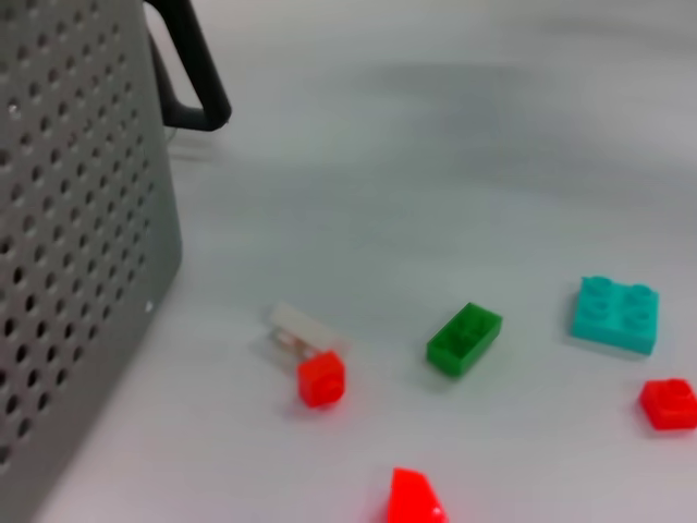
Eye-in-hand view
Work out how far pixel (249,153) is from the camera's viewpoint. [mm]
408
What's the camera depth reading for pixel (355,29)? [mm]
579
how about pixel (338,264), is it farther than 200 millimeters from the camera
yes
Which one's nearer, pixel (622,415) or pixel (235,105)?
pixel (622,415)
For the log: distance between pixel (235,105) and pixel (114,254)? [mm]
253
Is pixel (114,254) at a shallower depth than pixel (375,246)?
yes
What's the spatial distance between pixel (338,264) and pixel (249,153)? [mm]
126
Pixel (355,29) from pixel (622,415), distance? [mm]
434
